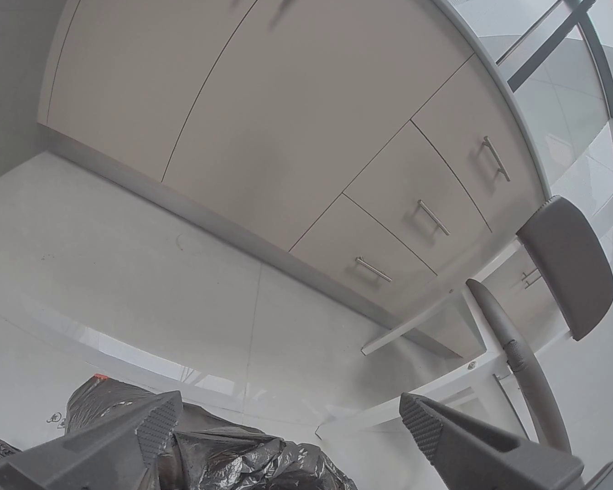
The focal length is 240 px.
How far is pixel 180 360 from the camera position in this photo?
1.209 feet

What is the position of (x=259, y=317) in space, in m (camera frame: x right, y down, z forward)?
(-0.121, 0.184, 0.578)

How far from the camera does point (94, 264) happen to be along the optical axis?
1.217 ft

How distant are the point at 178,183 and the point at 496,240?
3.081 feet

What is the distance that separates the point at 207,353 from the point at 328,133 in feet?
1.705

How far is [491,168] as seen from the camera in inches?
20.52

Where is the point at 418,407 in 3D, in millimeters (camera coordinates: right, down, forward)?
(44, 60, 72)

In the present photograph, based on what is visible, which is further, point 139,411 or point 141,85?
point 141,85

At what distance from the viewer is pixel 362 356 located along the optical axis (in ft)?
2.425

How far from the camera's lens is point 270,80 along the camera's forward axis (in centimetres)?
41.2

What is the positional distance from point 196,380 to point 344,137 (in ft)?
1.874

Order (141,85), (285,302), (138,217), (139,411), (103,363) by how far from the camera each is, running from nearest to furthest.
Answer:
(139,411), (103,363), (141,85), (138,217), (285,302)

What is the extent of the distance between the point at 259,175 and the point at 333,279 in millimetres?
382

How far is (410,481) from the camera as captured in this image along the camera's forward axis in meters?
0.456

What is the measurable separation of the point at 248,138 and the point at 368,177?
0.279 meters

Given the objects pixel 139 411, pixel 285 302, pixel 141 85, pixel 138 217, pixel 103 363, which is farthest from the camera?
pixel 285 302

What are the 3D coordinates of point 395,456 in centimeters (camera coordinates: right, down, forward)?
(28.2, 60.7, 50.3)

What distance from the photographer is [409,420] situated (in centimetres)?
7.6

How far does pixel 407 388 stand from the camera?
78.3 cm

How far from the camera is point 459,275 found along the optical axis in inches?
29.23

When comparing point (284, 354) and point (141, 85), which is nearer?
point (141, 85)

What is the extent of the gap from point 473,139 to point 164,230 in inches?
31.53

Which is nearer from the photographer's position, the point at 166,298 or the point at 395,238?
the point at 166,298
